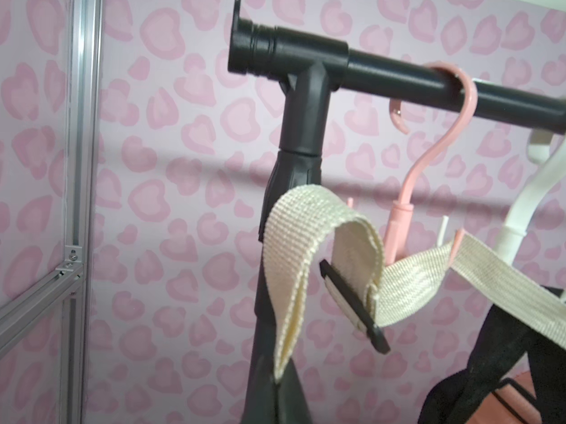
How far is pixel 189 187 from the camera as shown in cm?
53.0

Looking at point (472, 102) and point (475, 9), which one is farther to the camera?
point (475, 9)

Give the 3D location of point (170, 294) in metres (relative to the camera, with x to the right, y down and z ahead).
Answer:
(-0.211, 0.143, 0.568)

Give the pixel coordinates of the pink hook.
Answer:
[398,231]

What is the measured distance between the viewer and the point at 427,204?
0.61m

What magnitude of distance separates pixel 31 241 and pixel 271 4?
48.8 cm

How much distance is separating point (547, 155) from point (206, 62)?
456 mm

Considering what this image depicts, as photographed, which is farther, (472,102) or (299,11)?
(299,11)

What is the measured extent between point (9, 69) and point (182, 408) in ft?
2.00

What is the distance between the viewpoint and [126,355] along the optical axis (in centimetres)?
58.3

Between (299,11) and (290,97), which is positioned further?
(299,11)

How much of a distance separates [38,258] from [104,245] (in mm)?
106

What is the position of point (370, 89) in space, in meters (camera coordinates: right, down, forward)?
(0.046, -0.061, 0.159)

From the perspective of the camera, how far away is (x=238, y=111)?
0.51 meters

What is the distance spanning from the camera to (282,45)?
0.14 meters

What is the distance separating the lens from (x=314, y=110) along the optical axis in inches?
5.86

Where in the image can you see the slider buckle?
[357, 307]

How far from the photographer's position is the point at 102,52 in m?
0.46

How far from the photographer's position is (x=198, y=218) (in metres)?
0.55
